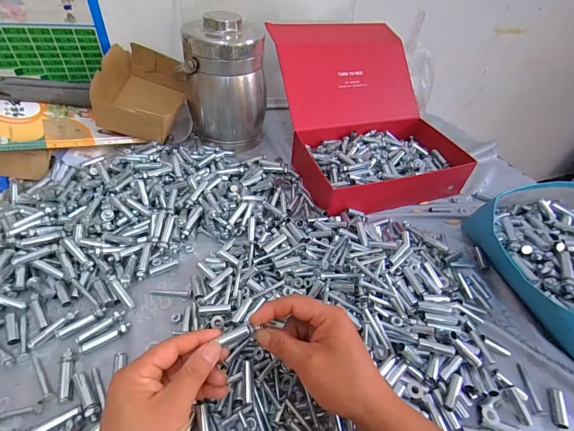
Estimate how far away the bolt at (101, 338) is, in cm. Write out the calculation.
Opposite edges: (79, 352), (130, 324)
Real size ≈ 6.9 cm
Size in the image = √((130 - 79)² + (352 - 324)²) = 58 px
Focal length ≈ 300 px
Depth = focal length · real size / size in the image = 300 · 6.9 / 58 = 35.7 cm
